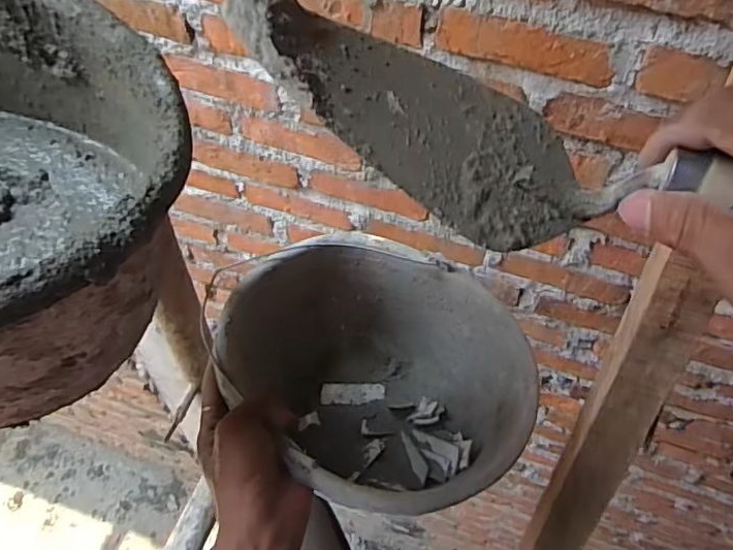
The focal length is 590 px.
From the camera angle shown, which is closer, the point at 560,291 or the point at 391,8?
the point at 391,8

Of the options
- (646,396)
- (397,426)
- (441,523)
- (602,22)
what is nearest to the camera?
(646,396)

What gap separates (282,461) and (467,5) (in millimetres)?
506

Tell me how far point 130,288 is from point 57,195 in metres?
0.091

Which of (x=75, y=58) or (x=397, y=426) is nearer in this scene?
(x=75, y=58)

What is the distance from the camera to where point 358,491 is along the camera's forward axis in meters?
0.407

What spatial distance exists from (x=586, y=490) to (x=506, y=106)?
369 mm

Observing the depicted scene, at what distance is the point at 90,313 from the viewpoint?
0.259 m

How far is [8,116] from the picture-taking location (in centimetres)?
35.9

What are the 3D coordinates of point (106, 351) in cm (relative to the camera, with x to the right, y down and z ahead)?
(-13.3, 3.9, 30.7)

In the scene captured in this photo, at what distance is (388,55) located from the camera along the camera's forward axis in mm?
269

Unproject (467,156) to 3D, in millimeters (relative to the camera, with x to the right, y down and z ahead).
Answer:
(43, -51, 252)

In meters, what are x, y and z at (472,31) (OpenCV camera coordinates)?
(0.117, -0.268, 0.653)

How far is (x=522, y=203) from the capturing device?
0.248 meters

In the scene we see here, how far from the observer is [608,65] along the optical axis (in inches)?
24.95

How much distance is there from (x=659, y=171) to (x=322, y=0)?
0.571m

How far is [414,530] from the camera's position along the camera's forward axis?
222.5cm

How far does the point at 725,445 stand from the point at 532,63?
0.891 meters

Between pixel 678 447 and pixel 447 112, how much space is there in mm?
1177

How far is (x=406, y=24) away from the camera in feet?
2.232

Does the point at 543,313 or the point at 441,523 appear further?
the point at 441,523

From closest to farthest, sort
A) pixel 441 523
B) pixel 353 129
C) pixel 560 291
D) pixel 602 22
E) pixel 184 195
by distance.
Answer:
pixel 353 129 → pixel 602 22 → pixel 560 291 → pixel 184 195 → pixel 441 523

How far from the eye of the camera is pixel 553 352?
3.463 ft
